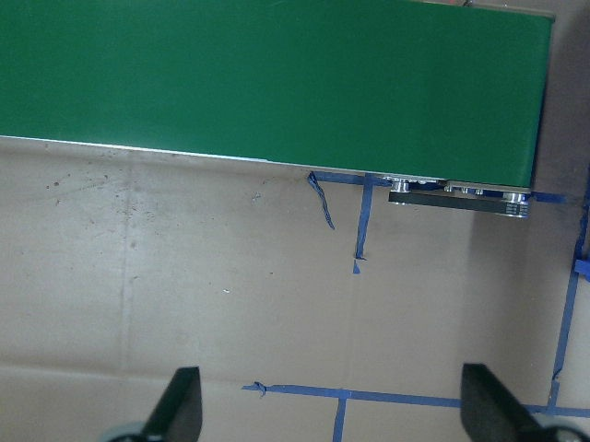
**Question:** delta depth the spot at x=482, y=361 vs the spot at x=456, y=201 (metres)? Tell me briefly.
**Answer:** Roughly 0.082 m.

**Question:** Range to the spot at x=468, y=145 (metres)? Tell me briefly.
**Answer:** 0.381 m from the camera.

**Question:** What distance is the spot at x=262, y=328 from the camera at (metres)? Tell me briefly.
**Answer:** The spot at x=262, y=328 sits about 0.471 m away.

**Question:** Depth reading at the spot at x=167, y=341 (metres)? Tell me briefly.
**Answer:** That's 0.471 m.

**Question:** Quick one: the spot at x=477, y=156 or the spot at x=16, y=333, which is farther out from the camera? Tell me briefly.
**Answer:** It's the spot at x=16, y=333.

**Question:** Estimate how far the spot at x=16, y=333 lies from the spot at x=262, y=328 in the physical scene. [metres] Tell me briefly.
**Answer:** That's roughly 0.271 m.

